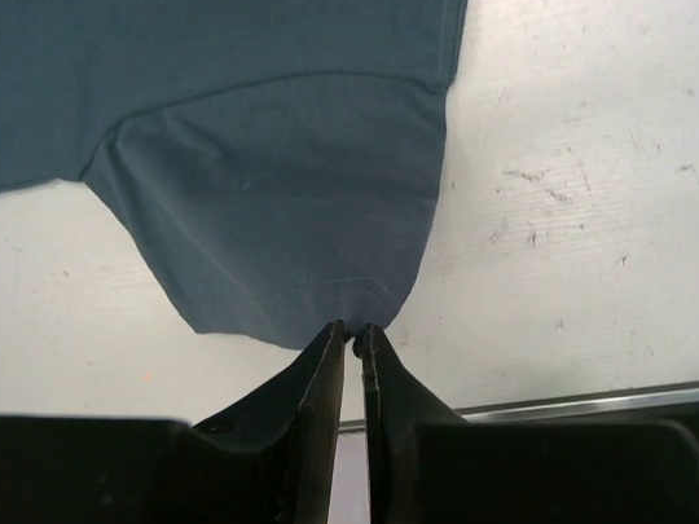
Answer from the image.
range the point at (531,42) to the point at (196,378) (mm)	287
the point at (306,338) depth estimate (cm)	31.5
